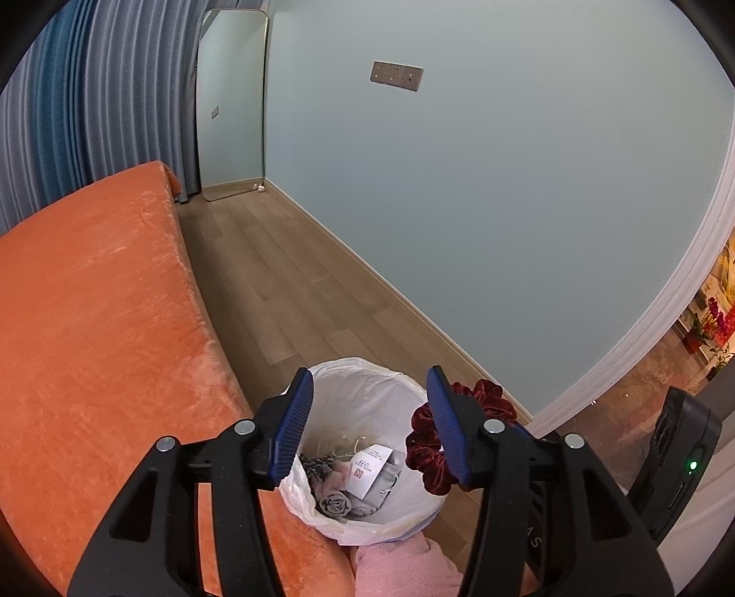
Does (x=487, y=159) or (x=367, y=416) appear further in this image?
(x=487, y=159)

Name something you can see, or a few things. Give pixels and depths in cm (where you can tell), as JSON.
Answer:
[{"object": "scrunchie", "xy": [432, 459]}, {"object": "white tag", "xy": [370, 466], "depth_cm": 45.3}, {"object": "orange velvet bed", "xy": [101, 331]}, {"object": "pink cloth", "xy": [404, 570]}, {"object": "bin", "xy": [368, 395], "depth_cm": 44.6}, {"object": "leaning mirror", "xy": [232, 106]}]

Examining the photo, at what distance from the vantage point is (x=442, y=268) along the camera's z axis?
1.007 meters

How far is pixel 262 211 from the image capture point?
5.501 feet

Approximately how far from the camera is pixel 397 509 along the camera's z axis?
0.350 metres

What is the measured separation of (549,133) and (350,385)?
2.537ft

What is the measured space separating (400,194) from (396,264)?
0.994ft

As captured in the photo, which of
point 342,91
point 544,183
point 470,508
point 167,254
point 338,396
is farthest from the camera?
point 342,91

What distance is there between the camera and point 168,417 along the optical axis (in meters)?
0.306

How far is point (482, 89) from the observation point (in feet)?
2.013

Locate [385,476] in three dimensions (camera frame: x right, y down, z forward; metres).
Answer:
(0.033, 0.328, 0.446)

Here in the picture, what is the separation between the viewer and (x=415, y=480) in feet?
1.215

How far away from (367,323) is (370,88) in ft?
3.214

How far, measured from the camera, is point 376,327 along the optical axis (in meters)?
1.159

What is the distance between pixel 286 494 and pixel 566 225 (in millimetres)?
833

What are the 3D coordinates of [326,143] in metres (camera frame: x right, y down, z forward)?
(-0.205, -0.763, 1.236)

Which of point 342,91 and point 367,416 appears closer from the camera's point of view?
point 367,416

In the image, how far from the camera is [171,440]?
0.066m
